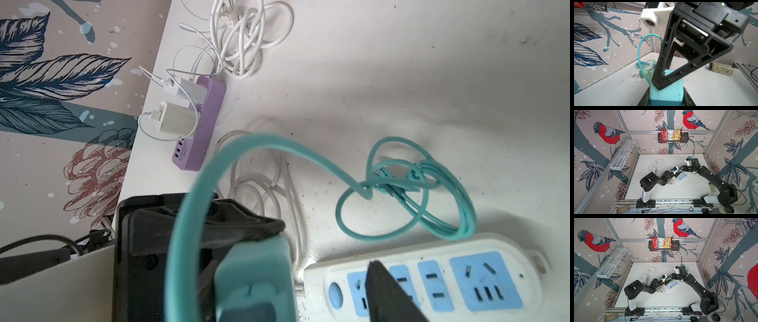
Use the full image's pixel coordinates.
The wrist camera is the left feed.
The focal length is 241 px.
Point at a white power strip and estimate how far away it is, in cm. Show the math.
Position in the image: (432, 281)
Endpoints: (304, 289), (539, 273)
Span in the image = sqrt((539 - 304)^2 + (289 - 273)^2) = 236 px
Physical span ≈ 18.9 cm
Depth = focal length * physical span / span in the image = 241 * 18.9 / 236 = 19.3 cm
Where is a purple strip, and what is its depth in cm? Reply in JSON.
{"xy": [200, 124], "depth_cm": 42.1}
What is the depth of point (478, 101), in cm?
21.7
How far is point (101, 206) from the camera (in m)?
0.661
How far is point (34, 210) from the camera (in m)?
0.560
